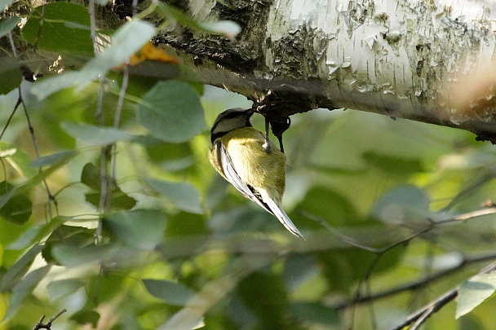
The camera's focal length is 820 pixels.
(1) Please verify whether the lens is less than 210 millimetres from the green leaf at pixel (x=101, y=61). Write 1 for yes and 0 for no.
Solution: 0
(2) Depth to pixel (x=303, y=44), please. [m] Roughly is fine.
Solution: 0.55
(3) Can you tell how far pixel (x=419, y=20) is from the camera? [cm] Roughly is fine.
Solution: 53
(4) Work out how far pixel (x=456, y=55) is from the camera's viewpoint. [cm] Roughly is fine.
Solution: 52
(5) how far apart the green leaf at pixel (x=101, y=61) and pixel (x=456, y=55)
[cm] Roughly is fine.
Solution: 22
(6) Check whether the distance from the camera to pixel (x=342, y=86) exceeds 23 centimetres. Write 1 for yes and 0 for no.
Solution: 1
